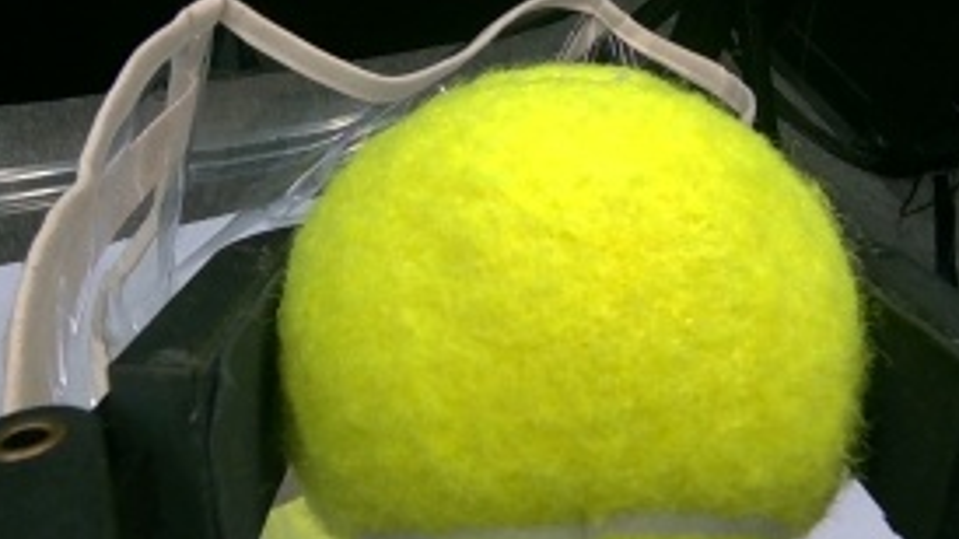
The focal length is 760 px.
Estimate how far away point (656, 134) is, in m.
0.075
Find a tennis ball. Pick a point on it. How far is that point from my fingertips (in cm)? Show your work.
Where the fingertips would meet: pixel (548, 278), depth: about 11.2 cm
Tennis ball: pixel (575, 330), depth: about 6.7 cm
Ahead = object depth - fingertip depth = 6.7 - 11.2 = -4.5 cm
Right of the fingertips: about -0.1 cm
Down from the fingertips: about 0.2 cm
Straight-line distance = sqrt(ahead^2 + right^2 + down^2) = sqrt((-4.5)^2 + (-0.1)^2 + 0.2^2) = 4.5 cm
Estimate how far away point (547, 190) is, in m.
0.070
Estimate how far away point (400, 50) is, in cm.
144.2
